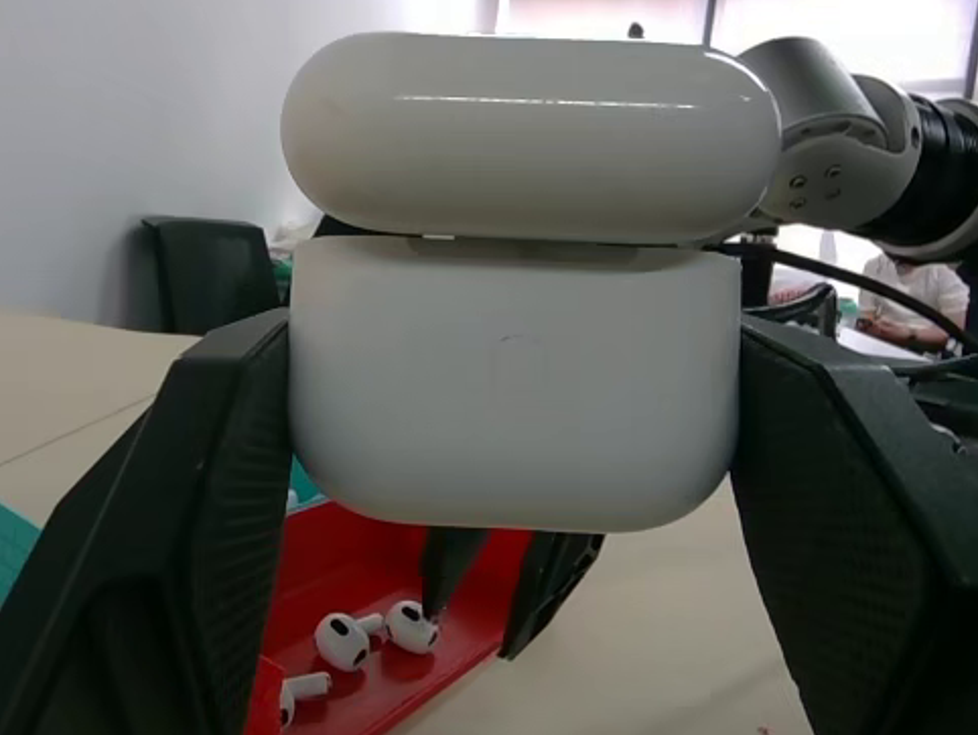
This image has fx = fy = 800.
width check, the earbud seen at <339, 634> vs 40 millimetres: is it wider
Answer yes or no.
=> no
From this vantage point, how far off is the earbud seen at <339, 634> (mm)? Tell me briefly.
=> Roughly 282 millimetres from the viewpoint.
